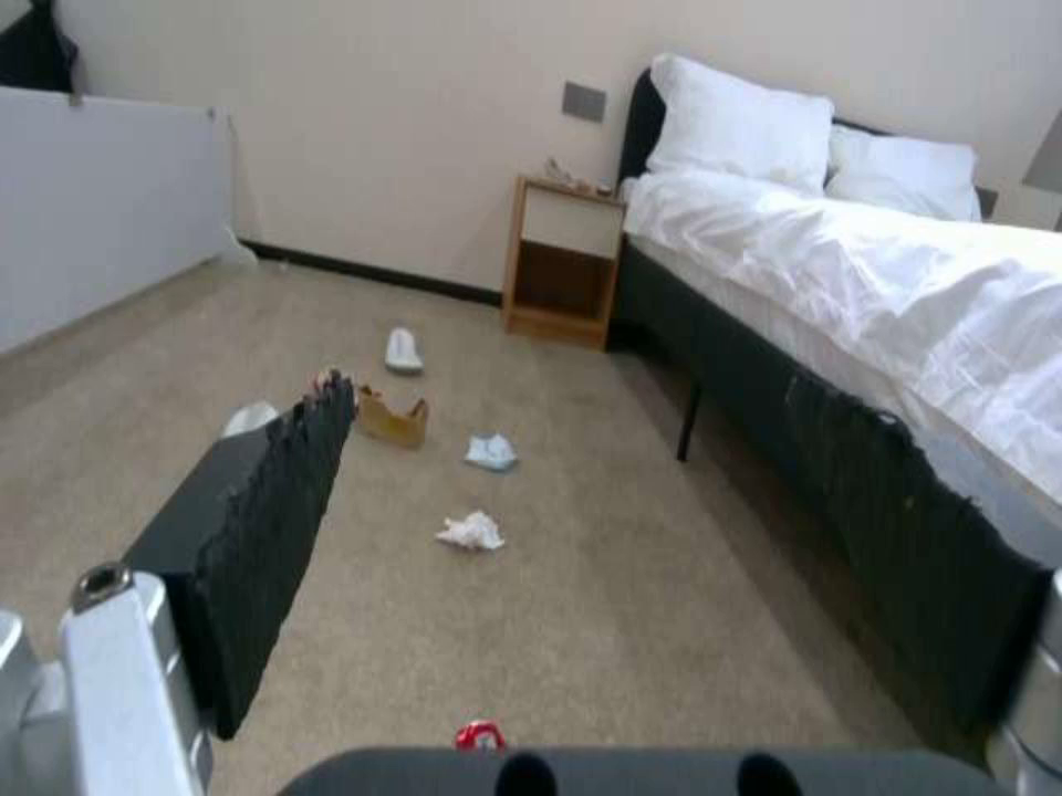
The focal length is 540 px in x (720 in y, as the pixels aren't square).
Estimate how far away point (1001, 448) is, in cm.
60.1
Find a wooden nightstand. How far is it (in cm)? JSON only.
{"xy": [565, 233], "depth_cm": 200.8}
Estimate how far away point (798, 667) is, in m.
0.89
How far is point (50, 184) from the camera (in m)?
1.21
